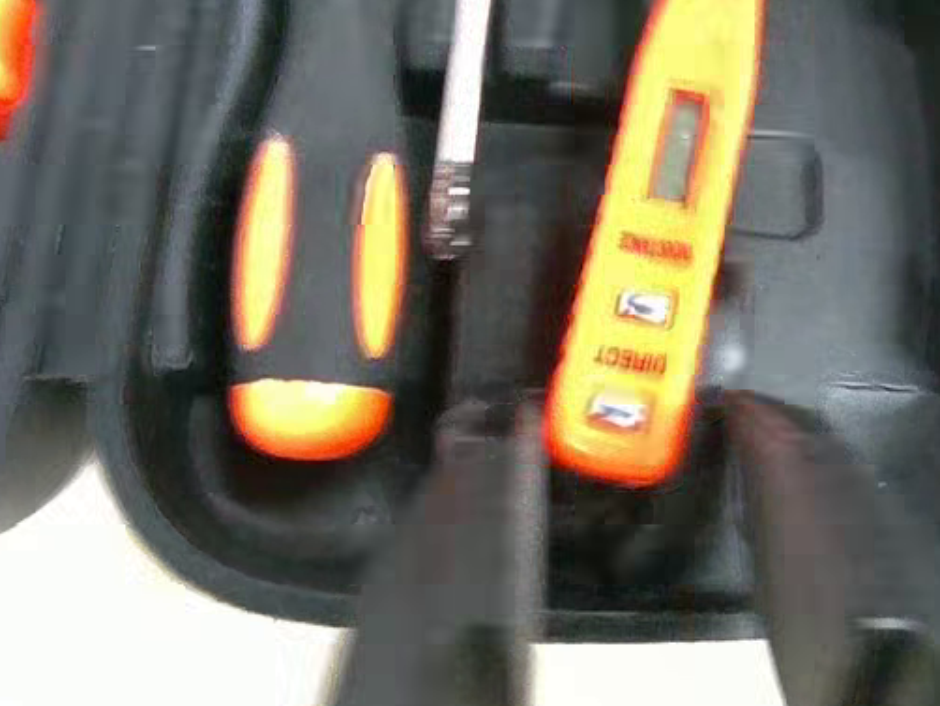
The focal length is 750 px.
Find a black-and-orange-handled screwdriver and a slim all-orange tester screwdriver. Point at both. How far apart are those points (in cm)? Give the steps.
Black-and-orange-handled screwdriver: pixel (313, 263), depth ~ 10.3 cm
Slim all-orange tester screwdriver: pixel (648, 233), depth ~ 8.9 cm
Offset in the image plane ~ 4.5 cm
Depth offset = 10.3 - 8.9 = 1.4 cm
Straight-line distance = sqrt(offset in the image plane**2 + depth offset**2) = sqrt(4.5**2 + 1.4**2) = 4.7 cm
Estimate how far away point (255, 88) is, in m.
0.111
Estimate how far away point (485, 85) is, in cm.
11.8
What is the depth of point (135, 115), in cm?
10.3
